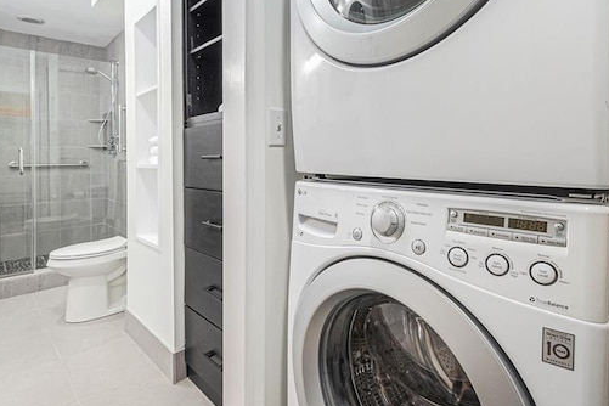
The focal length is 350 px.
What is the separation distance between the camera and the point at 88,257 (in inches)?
89.3

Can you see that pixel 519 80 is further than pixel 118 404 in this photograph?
No

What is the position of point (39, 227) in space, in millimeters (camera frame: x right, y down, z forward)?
(-2357, 215, 3163)

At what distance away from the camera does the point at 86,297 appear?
236 cm

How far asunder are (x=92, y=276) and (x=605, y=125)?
270 centimetres

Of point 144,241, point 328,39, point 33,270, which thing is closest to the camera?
point 328,39

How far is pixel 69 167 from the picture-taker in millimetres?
3359

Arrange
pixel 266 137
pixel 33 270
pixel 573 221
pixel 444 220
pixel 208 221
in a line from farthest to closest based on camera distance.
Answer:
pixel 33 270
pixel 208 221
pixel 266 137
pixel 444 220
pixel 573 221

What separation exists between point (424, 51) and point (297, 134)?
348mm

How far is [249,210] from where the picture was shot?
910 millimetres

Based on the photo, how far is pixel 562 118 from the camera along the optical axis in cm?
47

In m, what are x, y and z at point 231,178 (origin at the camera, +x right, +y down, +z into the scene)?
(-0.20, -0.07, 0.96)

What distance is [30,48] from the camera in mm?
3378

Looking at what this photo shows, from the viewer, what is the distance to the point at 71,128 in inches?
132

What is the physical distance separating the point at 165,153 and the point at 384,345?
1328 mm

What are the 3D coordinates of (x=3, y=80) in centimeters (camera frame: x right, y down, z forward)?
(-253, -103, 292)

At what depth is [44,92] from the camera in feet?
10.2

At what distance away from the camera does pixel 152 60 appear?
1.98m

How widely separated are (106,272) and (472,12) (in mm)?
2592

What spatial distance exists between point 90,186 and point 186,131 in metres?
2.46

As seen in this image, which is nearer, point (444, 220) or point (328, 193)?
point (444, 220)

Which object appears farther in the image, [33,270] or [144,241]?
[33,270]

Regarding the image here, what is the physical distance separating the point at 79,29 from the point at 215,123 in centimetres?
287
